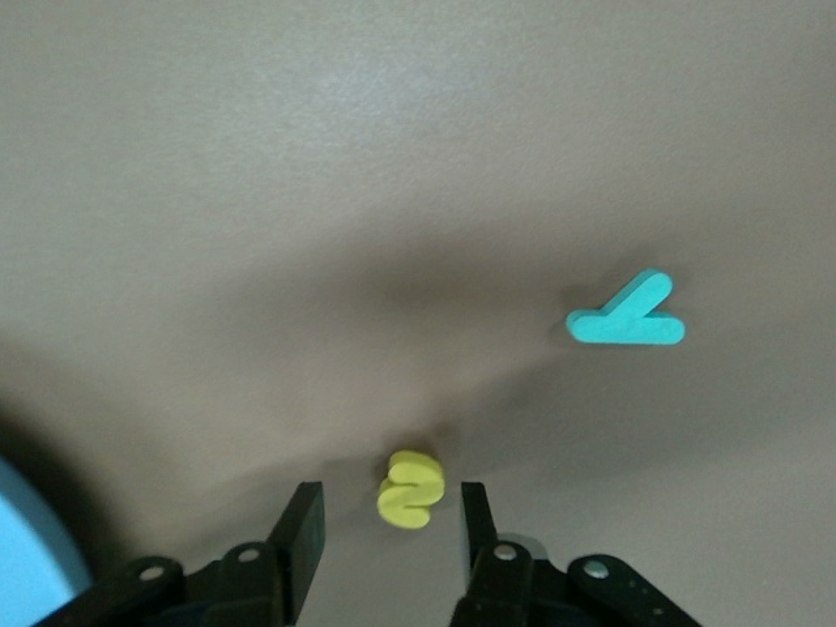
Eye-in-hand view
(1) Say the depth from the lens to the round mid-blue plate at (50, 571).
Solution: 5.9in.
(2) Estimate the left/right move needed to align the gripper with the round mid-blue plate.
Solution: Left by 3.9in.
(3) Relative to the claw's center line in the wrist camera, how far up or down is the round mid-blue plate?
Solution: Down by 0.5in.
